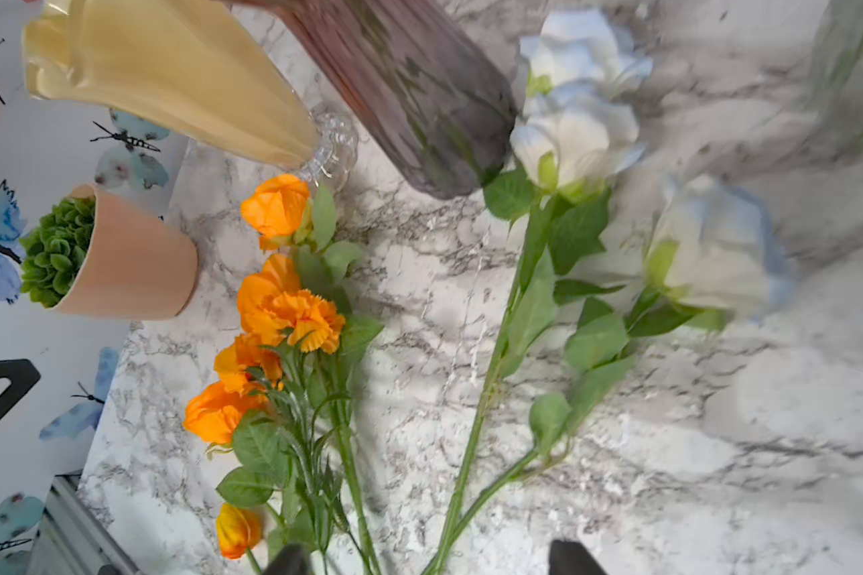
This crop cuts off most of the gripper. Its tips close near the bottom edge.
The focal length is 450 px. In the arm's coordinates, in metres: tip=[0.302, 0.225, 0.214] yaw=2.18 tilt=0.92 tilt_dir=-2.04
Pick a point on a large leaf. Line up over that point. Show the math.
Large leaf: at (533, 315)
Going straight down, the gripper lands at: (606, 510)
Error right in the picture ≈ -0.018 m
Error up in the picture ≈ 0.099 m
Picture right, in the arm's axes = (cos(yaw), sin(yaw)) = (cos(2.18), sin(2.18)) = (-0.572, 0.820)
Picture up, in the arm's axes = (-sin(yaw), cos(yaw)) = (-0.820, -0.572)
Move = error right * picture right + error up * picture up = -0.018 * (-0.572, 0.820) + 0.099 * (-0.820, -0.572) = (-0.071, -0.071) m
New position = tip + move = (0.302, 0.225) + (-0.071, -0.071) = (0.231, 0.154) m
Length of the move = sqrt((-0.071)^2 + (-0.071)^2) = 0.100 m
Already lined up (within 0.02 m)? 0.100 >= 0.02, so no
